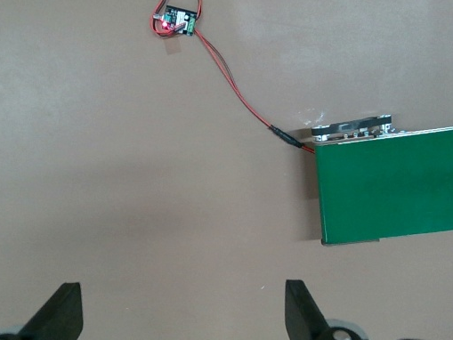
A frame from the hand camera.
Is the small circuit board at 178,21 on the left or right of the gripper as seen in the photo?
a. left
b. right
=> a.
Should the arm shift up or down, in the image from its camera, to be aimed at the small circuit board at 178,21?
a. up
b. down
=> a.
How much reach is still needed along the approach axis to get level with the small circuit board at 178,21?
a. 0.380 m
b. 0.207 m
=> a.
